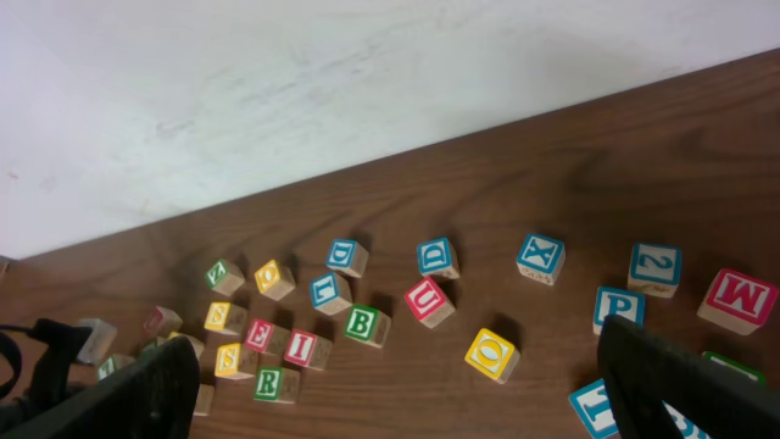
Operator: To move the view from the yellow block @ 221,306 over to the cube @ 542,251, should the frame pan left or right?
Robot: right
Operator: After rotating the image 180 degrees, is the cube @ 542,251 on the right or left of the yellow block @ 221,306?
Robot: left
